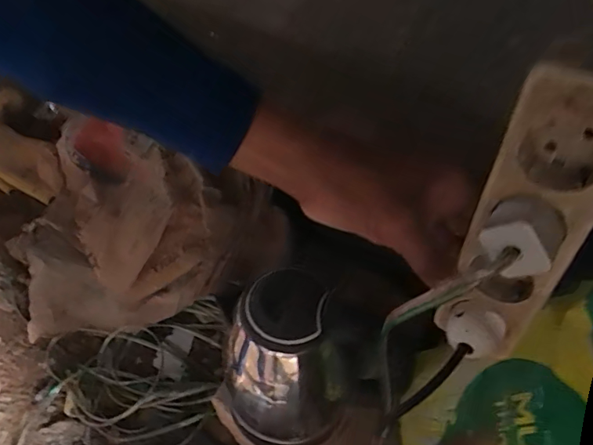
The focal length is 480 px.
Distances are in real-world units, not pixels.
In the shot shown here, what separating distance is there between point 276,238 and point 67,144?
569mm

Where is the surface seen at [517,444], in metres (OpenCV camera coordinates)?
(0.227, 0.228, 0.489)

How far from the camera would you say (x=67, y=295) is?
106.0 centimetres

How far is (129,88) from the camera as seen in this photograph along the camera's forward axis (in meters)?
0.29

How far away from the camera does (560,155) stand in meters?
0.25

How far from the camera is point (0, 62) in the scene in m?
0.28

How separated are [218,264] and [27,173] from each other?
2.448 feet

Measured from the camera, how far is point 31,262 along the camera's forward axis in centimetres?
111.9

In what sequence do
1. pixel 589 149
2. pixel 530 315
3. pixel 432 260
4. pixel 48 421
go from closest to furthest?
pixel 589 149, pixel 530 315, pixel 432 260, pixel 48 421

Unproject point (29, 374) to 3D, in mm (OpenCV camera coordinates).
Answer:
(-551, 314, 981)

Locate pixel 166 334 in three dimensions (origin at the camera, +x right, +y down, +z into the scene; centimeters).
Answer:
(-27.5, 23.6, 100.5)

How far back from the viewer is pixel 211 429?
2.820ft

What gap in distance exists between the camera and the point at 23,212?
127.7cm

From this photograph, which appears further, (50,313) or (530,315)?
(50,313)

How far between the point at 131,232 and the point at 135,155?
16.8cm

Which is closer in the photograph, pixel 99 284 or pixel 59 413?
pixel 59 413

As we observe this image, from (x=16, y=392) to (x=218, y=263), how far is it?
48.2 centimetres

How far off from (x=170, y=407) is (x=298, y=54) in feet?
2.54

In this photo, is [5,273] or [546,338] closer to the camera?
[546,338]

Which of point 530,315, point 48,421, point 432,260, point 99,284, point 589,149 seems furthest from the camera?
point 99,284

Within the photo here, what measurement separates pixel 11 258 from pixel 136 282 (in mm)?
405

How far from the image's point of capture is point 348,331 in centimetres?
44.6

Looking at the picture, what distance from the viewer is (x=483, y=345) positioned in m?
0.30
